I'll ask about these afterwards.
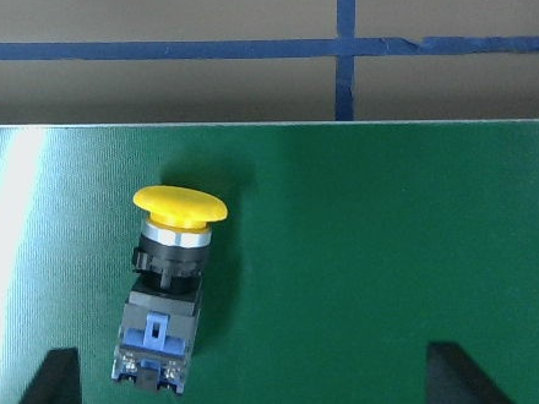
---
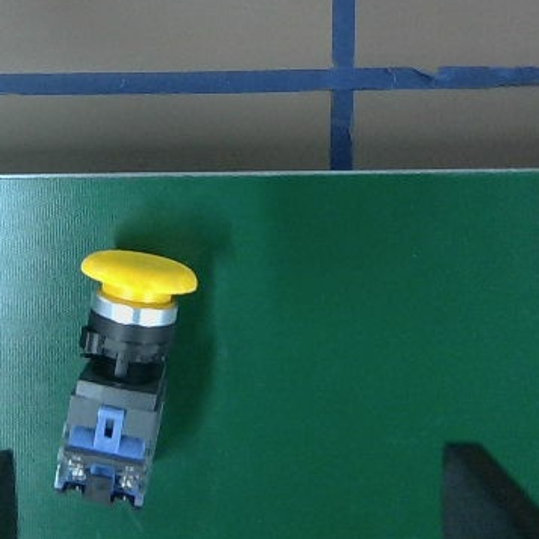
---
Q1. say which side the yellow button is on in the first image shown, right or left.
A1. left

